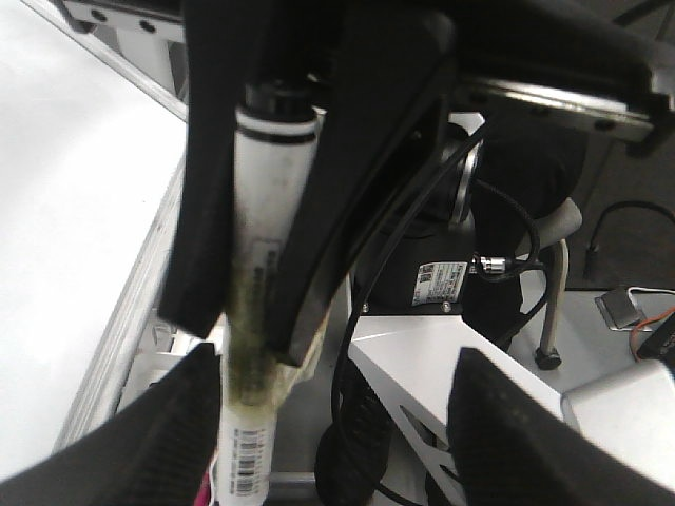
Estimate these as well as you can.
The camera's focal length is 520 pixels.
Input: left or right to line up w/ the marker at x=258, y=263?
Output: left
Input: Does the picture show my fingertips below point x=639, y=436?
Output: no
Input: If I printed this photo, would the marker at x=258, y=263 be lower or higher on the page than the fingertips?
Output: higher
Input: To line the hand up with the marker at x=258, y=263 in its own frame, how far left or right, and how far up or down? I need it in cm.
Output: left 1.7 centimeters, up 2.5 centimeters
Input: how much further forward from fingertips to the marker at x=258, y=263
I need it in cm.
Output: 0.9 centimeters
